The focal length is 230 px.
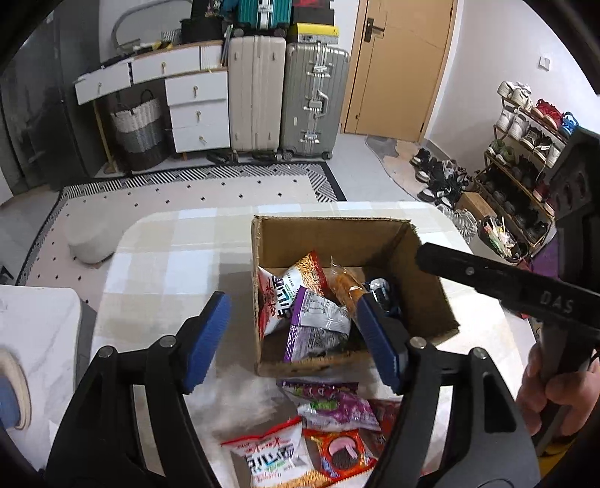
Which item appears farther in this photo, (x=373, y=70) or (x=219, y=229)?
(x=373, y=70)

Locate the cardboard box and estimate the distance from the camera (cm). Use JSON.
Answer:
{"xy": [431, 308], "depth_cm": 25.0}

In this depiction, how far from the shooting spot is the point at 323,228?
30.0cm

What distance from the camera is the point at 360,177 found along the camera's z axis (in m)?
1.590

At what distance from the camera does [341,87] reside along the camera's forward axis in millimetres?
1223

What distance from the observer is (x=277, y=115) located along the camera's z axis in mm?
1347

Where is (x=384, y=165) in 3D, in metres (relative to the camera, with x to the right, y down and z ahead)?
(0.768, -0.584, 1.799)

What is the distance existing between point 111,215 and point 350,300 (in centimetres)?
149.6

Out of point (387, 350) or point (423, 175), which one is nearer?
point (387, 350)

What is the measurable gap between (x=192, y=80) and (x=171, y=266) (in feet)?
4.262

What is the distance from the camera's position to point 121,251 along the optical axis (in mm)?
362

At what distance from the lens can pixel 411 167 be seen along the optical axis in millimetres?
1858

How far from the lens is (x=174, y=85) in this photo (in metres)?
1.070

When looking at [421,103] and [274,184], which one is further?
[421,103]

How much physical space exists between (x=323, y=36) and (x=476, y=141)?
171.0 cm

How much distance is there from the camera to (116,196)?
1.225 metres

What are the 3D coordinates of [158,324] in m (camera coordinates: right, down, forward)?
(-0.209, 0.138, 0.287)

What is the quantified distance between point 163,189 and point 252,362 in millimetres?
1374
